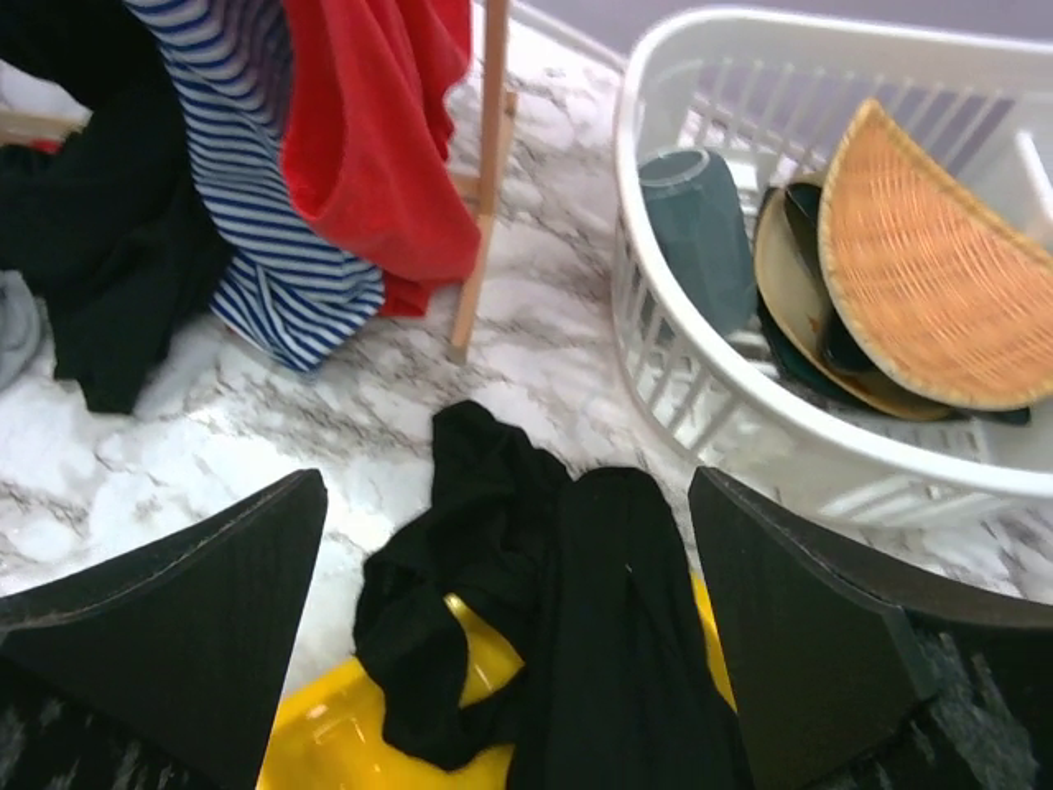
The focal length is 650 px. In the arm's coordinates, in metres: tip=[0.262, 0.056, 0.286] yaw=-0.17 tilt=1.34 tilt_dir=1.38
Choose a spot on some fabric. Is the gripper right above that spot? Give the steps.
Fabric: at (571, 566)
Where the gripper would land: (490, 623)
Offset right in the picture: about 0.042 m
Offset up in the picture: about 0.023 m
Picture right, in the arm's axes = (cos(yaw), sin(yaw)) = (cos(-0.17), sin(-0.17)) = (0.986, -0.169)
Picture up, in the arm's axes = (-sin(yaw), cos(yaw)) = (0.169, 0.986)
Move = offset right * picture right + offset up * picture up = 0.042 * (0.986, -0.169) + 0.023 * (0.169, 0.986) = (0.045, 0.016) m
Target = tip + move = (0.262, 0.056) + (0.045, 0.016) = (0.307, 0.072) m
Distance to move = sqrt(0.045^2 + 0.016^2) = 0.048 m
Lined up (within 0.02 m)? 0.048 >= 0.02, so no
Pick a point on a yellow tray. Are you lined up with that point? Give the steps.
Yellow tray: at (326, 744)
Where the gripper would land: (490, 623)
Offset right in the picture: about -0.089 m
Offset up in the picture: about -0.059 m
Picture right, in the arm's axes = (cos(yaw), sin(yaw)) = (cos(-0.17), sin(-0.17)) = (0.986, -0.169)
Picture up, in the arm's axes = (-sin(yaw), cos(yaw)) = (0.169, 0.986)
Move = offset right * picture right + offset up * picture up = -0.089 * (0.986, -0.169) + (-0.059) * (0.169, 0.986) = (-0.098, -0.043) m
Target = tip + move = (0.262, 0.056) + (-0.098, -0.043) = (0.164, 0.013) m
Distance to move = sqrt((-0.098)^2 + (-0.043)^2) = 0.107 m
Lined up (within 0.02 m)? 0.107 >= 0.02, so no
